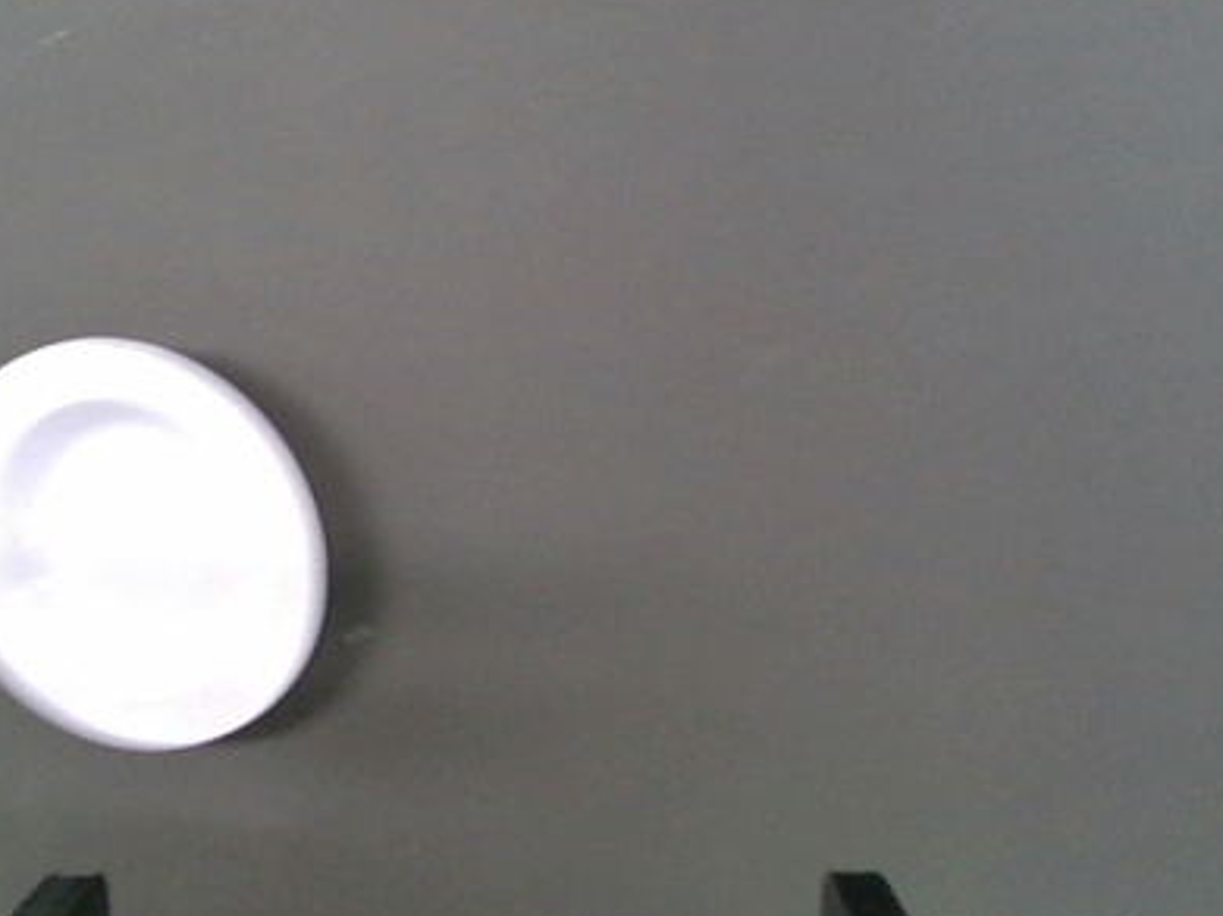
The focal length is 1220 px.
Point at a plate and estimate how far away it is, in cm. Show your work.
Position in the image: (127, 544)
Endpoints: (30, 352), (222, 736)
Size in pixels = √((222 - 30)² + (736 - 352)²) = 429 px
True size ≈ 21.9 cm
Distance from the camera = focal length · true size / size in pixels = 1220 · 21.9 / 429 = 62.3 cm
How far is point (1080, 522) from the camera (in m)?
0.538
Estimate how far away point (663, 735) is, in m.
0.613
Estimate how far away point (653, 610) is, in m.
0.597
